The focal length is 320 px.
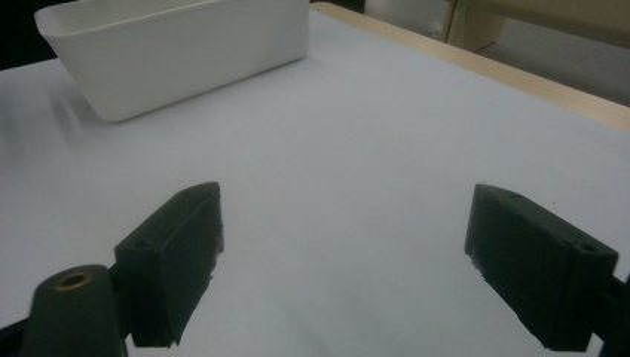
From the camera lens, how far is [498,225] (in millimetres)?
83

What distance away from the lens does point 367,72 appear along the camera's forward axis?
1.327 ft

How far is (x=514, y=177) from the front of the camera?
0.27 meters

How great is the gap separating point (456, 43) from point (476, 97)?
171.5 cm

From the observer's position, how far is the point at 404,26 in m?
2.27

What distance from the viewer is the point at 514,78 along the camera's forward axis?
424 millimetres

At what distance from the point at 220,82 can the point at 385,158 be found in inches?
8.49

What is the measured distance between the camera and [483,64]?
45.3 centimetres

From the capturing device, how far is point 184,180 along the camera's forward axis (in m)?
0.28

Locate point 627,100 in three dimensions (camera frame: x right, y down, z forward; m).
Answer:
(1.505, -0.375, 1.545)

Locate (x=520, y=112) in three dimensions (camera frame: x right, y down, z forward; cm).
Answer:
(21.5, -6.9, 33.4)

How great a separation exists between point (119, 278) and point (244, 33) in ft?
1.14

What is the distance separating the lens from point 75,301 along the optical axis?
54mm

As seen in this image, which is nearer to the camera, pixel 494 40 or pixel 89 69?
pixel 89 69

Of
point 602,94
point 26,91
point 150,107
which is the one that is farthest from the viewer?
point 602,94

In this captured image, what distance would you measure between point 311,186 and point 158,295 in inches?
8.10

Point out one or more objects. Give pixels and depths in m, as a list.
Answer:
- bin [179,51]: 0.328 m

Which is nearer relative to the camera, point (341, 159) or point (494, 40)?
point (341, 159)
